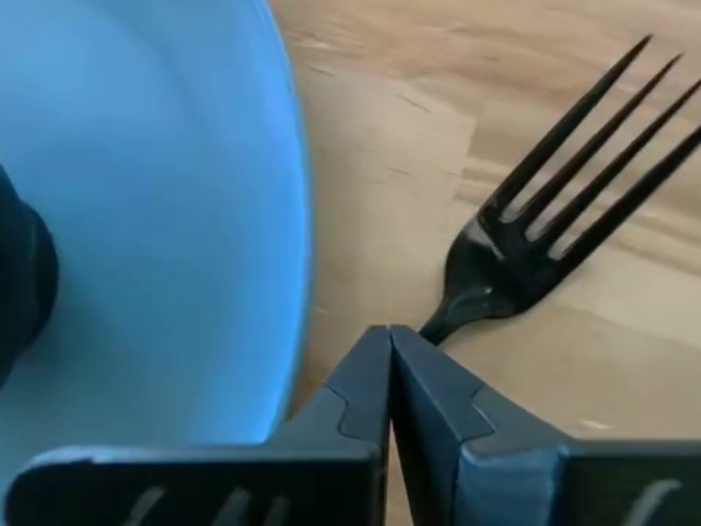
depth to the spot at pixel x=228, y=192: 13.9 cm
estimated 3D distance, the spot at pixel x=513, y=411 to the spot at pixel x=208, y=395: 9.6 cm
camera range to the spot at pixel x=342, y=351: 13.4 cm
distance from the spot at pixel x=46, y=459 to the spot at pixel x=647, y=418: 12.2 cm
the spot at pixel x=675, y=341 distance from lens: 11.0 cm
